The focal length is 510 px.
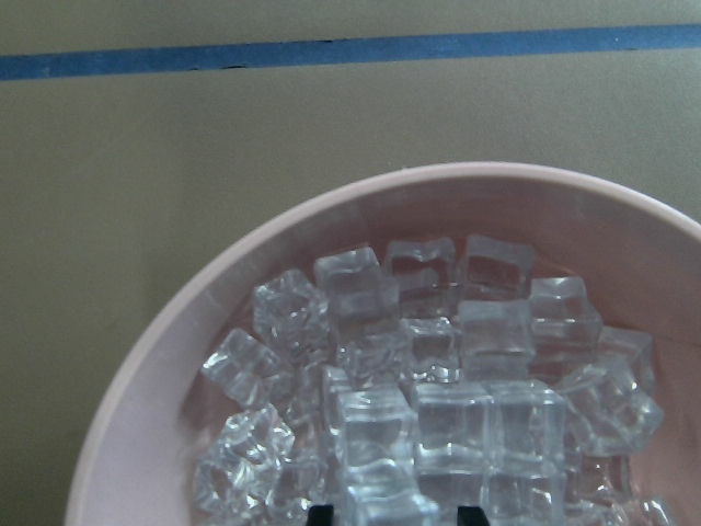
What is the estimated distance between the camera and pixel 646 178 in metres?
0.220

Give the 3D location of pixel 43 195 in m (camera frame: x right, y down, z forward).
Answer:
(-0.129, -0.027, 0.211)

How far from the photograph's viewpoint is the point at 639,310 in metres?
0.166

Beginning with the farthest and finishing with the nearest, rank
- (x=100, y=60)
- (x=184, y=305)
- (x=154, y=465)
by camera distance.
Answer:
(x=100, y=60) → (x=154, y=465) → (x=184, y=305)

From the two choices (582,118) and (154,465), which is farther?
(582,118)

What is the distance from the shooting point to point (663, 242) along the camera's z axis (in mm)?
132

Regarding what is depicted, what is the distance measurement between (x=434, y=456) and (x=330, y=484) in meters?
0.036

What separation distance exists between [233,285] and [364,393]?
6.0 cm

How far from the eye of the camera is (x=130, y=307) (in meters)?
0.214

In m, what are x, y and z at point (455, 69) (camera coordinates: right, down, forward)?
(0.044, -0.082, 0.215)

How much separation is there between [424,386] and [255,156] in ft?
0.383

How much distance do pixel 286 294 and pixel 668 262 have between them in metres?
0.110

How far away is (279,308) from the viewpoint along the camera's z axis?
0.161 metres

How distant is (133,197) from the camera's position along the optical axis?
0.696 feet

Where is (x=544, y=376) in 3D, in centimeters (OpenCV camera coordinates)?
(6.5, 3.9, 17.1)

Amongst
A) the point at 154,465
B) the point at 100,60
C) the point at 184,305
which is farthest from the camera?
the point at 100,60

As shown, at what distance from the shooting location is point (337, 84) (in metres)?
0.214

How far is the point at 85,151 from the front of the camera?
211 millimetres

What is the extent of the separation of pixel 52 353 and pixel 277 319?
0.116m

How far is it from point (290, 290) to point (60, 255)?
115 mm

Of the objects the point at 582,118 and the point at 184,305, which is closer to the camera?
the point at 184,305

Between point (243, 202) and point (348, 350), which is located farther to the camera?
point (243, 202)

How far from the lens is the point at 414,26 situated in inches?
8.44
